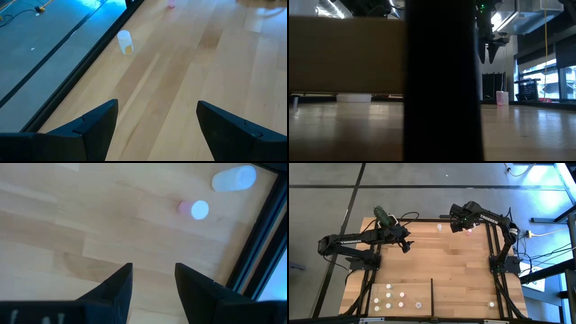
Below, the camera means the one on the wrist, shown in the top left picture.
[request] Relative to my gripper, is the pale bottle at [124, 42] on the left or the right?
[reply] left
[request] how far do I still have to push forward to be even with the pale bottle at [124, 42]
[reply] 284 mm
